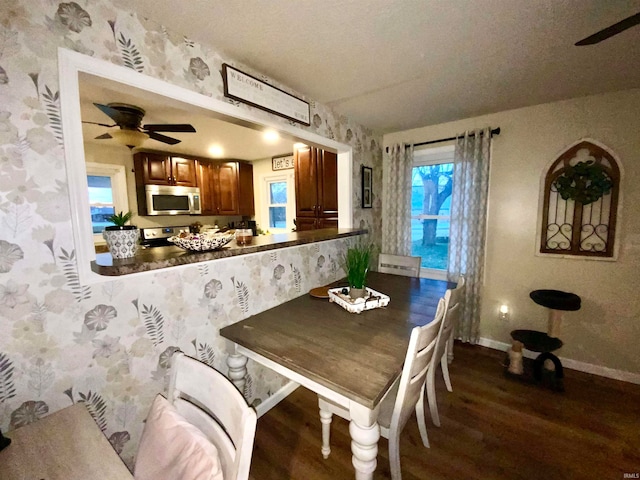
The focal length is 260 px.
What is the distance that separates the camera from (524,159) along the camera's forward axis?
7.75 feet

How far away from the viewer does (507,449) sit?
151cm

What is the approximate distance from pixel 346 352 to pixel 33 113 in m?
1.48

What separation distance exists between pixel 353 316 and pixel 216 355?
0.81 m

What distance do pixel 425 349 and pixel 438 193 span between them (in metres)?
2.21

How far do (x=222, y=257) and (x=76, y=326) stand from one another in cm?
63

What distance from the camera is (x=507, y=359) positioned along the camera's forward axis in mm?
2270

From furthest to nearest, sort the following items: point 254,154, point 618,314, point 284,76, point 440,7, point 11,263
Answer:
1. point 254,154
2. point 618,314
3. point 284,76
4. point 440,7
5. point 11,263

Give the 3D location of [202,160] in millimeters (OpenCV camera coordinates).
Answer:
(-1861, -1259, 4117)

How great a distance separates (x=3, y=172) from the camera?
2.81 feet

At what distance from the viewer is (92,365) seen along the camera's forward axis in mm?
1057

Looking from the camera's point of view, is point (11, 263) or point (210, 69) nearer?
point (11, 263)

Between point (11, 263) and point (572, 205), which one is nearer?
point (11, 263)

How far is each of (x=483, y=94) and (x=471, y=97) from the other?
0.27 ft

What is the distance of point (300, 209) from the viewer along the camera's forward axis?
3213 millimetres

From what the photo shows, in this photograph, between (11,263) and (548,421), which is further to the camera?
(548,421)

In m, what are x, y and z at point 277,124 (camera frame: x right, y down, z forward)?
(-0.29, -0.79, 1.77)

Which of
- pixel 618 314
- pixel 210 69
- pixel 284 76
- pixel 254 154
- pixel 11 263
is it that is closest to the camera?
pixel 11 263

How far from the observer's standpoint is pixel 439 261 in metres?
2.96

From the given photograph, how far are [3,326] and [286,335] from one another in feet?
3.36

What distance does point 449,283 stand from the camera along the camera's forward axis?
2125 millimetres

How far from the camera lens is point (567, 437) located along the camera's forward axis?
5.18 feet

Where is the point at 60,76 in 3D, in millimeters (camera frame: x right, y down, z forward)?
(-935, -589, 937)
